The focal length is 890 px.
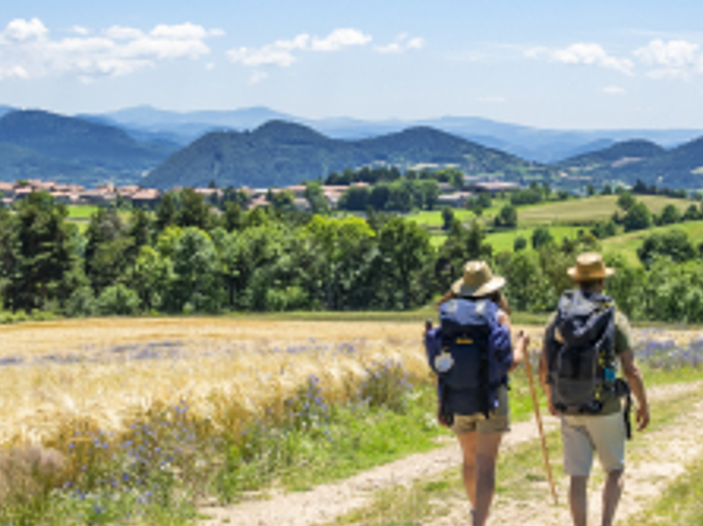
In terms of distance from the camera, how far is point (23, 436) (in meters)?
10.5

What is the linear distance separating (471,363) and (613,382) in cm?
126

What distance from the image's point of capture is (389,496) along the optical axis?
10593mm

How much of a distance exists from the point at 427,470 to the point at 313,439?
7.26 feet

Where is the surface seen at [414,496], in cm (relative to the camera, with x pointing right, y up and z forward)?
(70, -270, 1059)

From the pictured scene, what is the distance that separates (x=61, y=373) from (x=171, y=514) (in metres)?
8.19

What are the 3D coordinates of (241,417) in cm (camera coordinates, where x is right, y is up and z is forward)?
(-166, -228, 1328)

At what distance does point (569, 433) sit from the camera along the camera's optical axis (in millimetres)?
8135

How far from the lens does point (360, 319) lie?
68.7 meters

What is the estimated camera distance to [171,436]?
1194cm

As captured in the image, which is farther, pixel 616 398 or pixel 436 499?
pixel 436 499

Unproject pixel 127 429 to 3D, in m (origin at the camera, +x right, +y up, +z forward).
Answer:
(-2.91, -2.15, 11.50)

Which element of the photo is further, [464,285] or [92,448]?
[92,448]

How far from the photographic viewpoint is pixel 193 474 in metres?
11.8

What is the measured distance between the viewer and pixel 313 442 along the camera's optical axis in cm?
1386

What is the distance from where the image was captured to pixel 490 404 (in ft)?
27.5

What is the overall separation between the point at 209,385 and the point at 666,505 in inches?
266

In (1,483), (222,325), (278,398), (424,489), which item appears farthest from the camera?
(222,325)

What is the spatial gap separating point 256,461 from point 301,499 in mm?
1378

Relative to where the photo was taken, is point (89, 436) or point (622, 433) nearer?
point (622, 433)

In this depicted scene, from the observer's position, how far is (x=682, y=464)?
483 inches

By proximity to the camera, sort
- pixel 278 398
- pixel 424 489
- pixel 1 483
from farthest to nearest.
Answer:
pixel 278 398, pixel 424 489, pixel 1 483

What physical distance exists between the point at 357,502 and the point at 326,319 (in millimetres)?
58998
